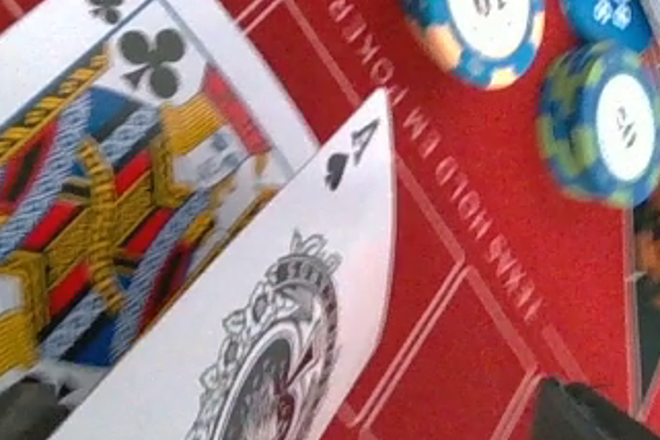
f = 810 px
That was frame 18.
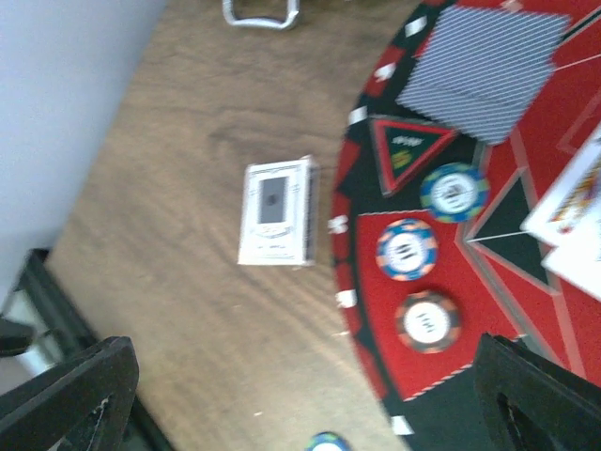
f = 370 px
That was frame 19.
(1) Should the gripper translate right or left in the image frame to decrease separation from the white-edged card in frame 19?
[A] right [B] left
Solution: [A] right
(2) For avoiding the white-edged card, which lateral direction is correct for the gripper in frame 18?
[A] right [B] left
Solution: [A] right
